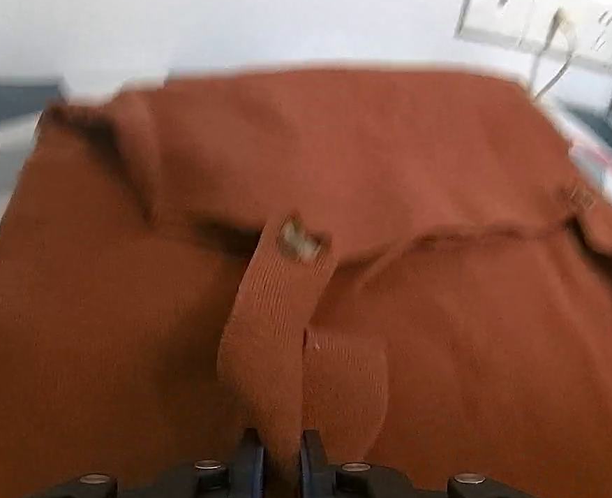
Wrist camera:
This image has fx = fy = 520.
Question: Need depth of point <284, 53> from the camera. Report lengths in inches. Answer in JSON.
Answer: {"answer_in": 17.7}

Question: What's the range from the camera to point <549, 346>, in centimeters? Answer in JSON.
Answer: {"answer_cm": 24.2}

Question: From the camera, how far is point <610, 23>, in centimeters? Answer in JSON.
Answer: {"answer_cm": 50.8}

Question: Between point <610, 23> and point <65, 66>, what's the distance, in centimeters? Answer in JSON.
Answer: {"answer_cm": 59.3}

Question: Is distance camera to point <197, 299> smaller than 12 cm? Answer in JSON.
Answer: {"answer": false}

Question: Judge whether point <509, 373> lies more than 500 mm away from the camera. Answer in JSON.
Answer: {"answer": false}

